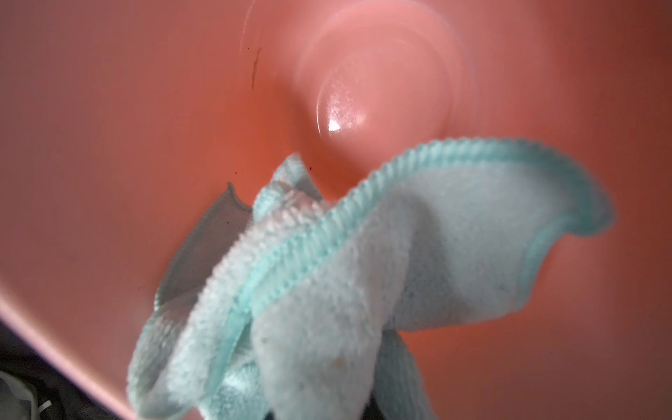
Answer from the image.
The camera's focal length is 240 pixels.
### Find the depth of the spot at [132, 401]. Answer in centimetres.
7.3

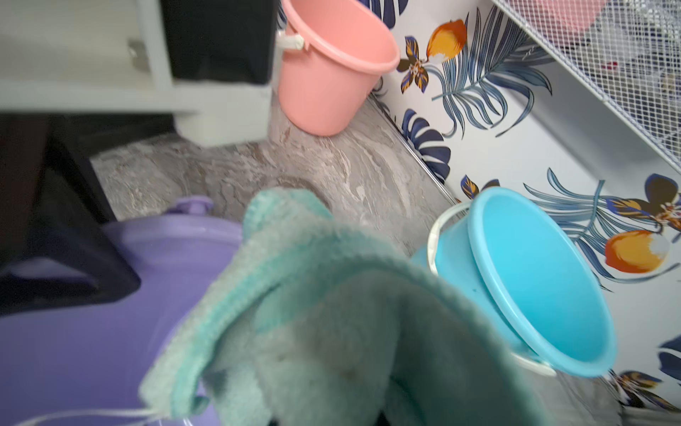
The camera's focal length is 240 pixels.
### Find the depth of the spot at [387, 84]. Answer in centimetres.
66.6

